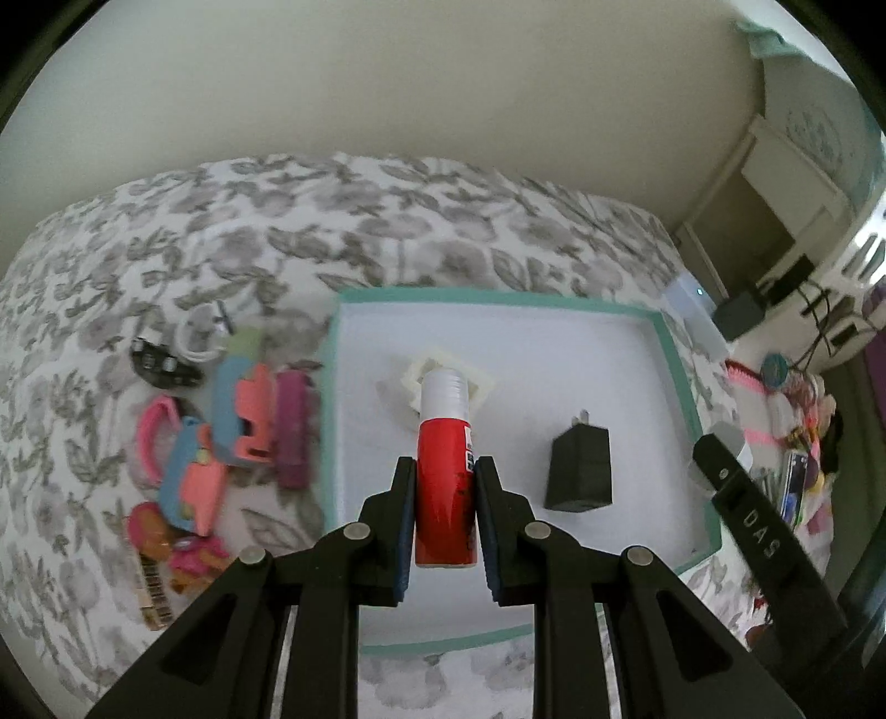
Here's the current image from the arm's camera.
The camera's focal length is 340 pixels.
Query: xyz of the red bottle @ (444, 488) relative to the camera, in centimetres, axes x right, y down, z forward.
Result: (0.1, 3.3, 10.2)
